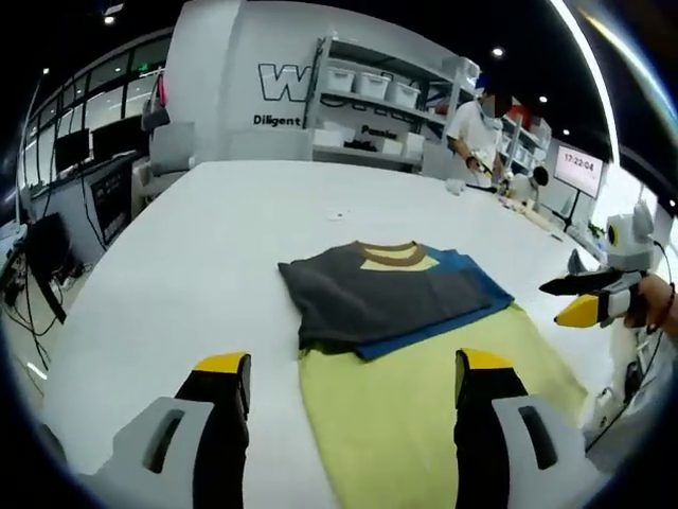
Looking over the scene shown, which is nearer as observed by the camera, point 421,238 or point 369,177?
point 421,238

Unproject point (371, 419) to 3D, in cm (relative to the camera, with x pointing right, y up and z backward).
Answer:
(2.3, -13.8, -15.0)

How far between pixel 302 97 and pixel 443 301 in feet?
8.702

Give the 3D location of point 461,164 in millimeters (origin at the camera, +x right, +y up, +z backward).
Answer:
(819, 624, -1333)

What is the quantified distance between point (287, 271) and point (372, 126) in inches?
111.05

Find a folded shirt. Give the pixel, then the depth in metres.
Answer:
(387, 296), 0.280 metres

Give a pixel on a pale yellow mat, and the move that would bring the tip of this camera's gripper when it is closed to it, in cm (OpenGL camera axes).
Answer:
(424, 414), offset (7.4, -9.3, -3.1)

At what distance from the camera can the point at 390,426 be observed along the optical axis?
0.475 ft

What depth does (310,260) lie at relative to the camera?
0.322m

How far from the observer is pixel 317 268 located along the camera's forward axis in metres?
0.305

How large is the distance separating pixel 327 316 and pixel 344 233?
0.211 m

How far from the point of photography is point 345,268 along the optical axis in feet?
1.035

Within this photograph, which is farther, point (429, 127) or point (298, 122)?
point (429, 127)

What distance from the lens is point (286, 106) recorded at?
208.8cm

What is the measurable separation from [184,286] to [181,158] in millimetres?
2066

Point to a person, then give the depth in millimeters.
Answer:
(473, 116), 1120 millimeters

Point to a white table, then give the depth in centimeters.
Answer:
(159, 265), 25.0 centimeters

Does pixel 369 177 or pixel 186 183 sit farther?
pixel 369 177

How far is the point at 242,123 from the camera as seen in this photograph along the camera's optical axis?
2.004m

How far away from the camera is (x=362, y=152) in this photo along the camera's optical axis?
80.36 inches

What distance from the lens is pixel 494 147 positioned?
3.958 ft
